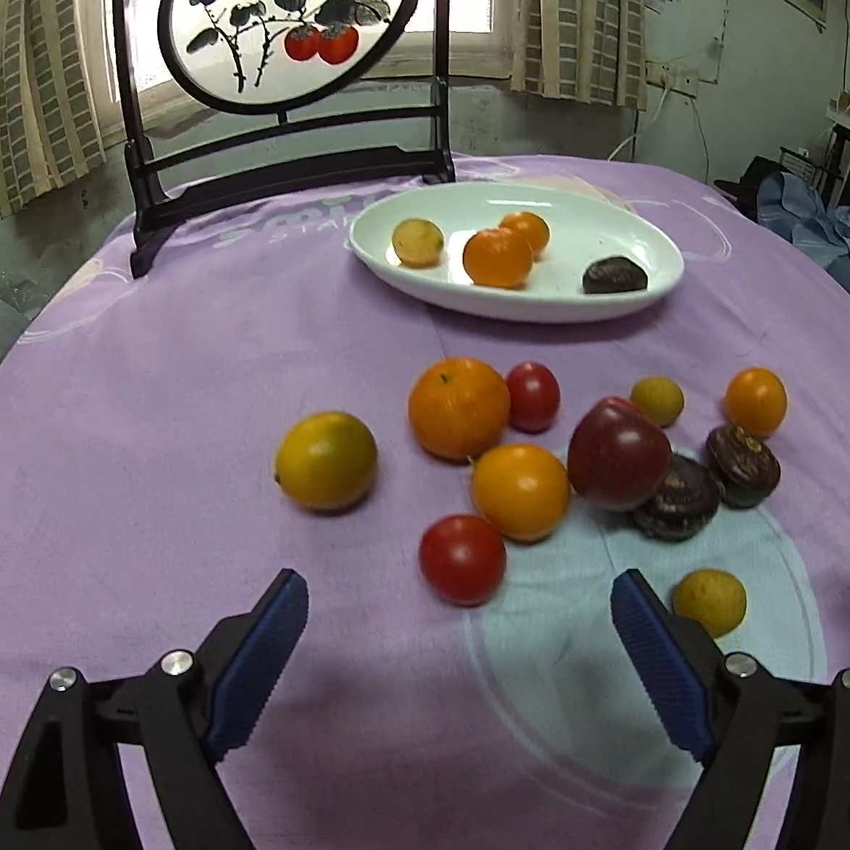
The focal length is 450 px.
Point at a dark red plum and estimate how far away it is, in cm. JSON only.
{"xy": [616, 453], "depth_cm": 14.1}
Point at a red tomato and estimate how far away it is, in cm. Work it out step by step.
Position in the image: (461, 559)
Opposite edges: (462, 514), (462, 606)
Size in the image = 606 - 514 = 92 px
True size ≈ 3.1 cm
Depth = focal length * true size / size in the image = 450 * 3.1 / 92 = 15.2 cm
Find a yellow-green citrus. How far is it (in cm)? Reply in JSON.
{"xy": [326, 460], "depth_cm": 15.7}
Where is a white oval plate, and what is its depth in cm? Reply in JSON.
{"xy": [602, 225], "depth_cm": 35.7}
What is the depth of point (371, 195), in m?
0.42
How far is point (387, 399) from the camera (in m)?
0.22
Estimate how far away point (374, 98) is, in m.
0.78
